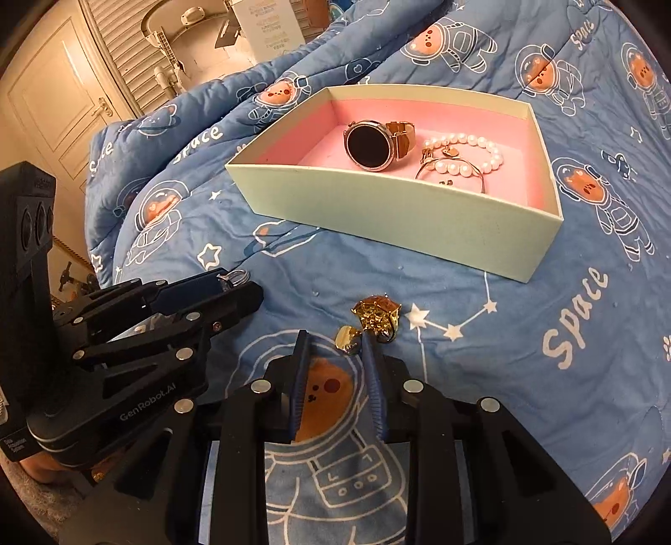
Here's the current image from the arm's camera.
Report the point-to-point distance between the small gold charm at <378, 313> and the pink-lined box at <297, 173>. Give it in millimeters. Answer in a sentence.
distance from the small gold charm at <378, 313> to the pink-lined box at <297, 173> is roughly 85 mm

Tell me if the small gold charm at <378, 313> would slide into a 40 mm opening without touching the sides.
Yes.

